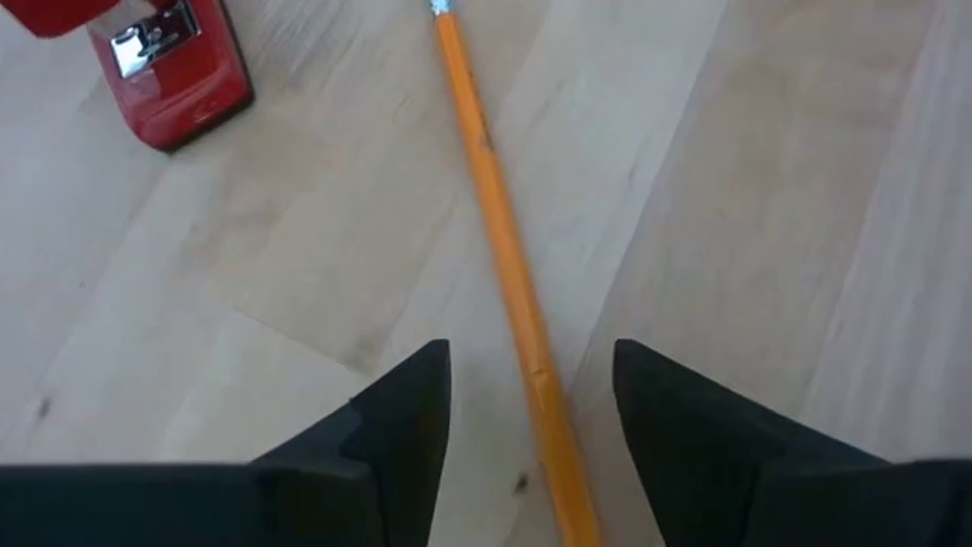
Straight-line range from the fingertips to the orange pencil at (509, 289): 0.019 m.
